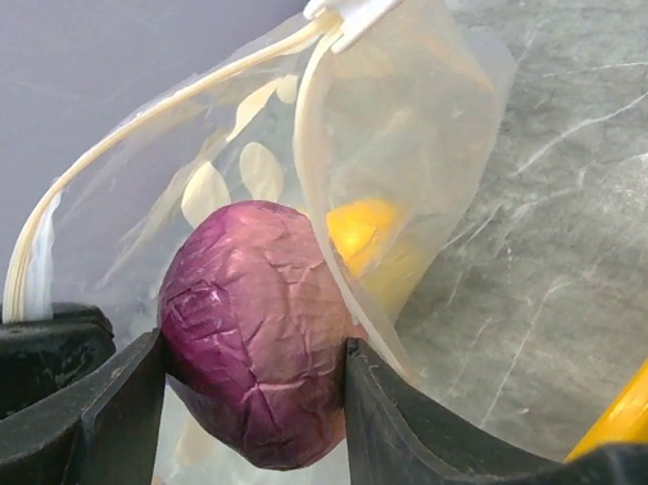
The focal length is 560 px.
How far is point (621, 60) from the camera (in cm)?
28.6
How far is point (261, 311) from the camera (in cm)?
13.1
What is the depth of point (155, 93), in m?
0.471
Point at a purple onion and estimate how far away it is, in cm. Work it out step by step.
Pixel: (263, 326)
Edge pixels: (201, 224), (317, 461)
Apparent size = √((317 - 201)² + (461 - 224)²) = 264 px
Actual size ≈ 6.7 cm
Distance from the camera = focal length · actual size / apparent size = 560 · 6.7 / 264 = 14.2 cm
